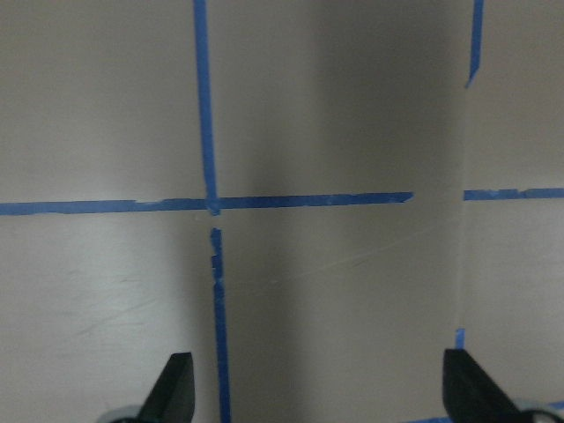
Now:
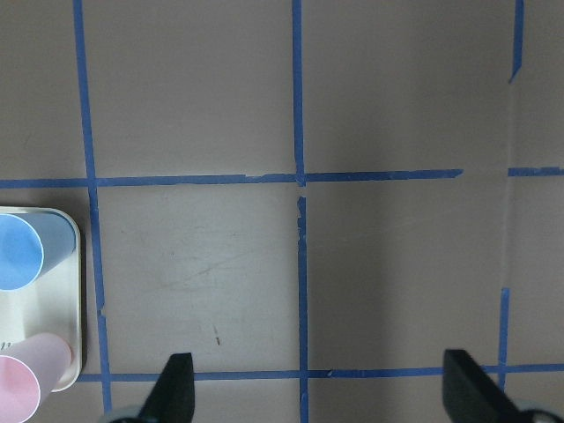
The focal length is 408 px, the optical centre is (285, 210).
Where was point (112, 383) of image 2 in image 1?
out of view
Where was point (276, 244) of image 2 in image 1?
[183, 291]
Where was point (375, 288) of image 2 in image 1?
[311, 339]
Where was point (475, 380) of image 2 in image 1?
on the gripper
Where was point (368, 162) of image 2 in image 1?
[300, 184]
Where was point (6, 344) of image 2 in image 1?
out of view
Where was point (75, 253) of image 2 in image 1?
out of view
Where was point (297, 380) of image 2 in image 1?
out of view
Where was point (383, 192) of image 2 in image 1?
[319, 221]
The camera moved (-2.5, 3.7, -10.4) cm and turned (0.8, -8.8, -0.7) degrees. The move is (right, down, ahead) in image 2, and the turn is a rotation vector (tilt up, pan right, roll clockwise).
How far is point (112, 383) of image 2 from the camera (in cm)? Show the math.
Same point in image 1: out of view, so can't triangulate
Depth by eye ~ 49.9 cm
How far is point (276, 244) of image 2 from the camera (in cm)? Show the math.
Same point in image 1: (183, 291)
Lens distortion: small
With the camera's turn undone = (183, 291) rotated by (-0.8, 8.8, 0.7) degrees = (246, 294)
Disparity in y = 294 - 244 = 50 px
Pixels from centre = 294 - 210 = 84 px
Depth = (focal length * move down - pixels from centre * move ahead) / disparity = (408 * 3.7 - 84 * (-10.4)) / 50 = (1509.6 - (-873.6)) / 50 = 2383.2 / 50 = 47.7 cm
